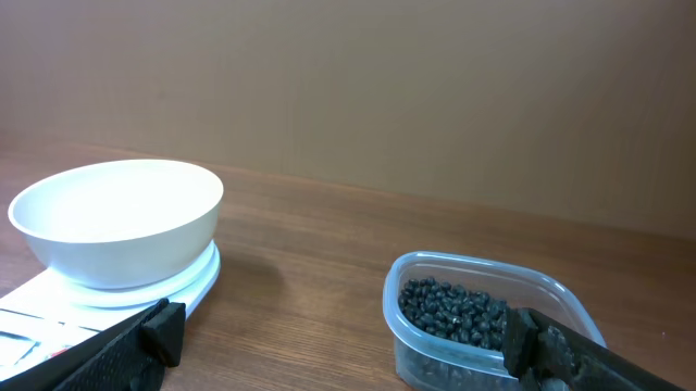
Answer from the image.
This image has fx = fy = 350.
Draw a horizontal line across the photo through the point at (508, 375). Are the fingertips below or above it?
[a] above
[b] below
a
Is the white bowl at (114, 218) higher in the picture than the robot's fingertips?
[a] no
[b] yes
b
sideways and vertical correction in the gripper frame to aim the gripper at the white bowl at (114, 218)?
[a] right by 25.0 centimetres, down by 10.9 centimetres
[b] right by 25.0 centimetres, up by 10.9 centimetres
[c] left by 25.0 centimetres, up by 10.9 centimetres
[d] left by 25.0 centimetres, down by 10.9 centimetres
d
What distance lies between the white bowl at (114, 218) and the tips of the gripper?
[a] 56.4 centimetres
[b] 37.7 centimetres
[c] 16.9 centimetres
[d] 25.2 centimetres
b
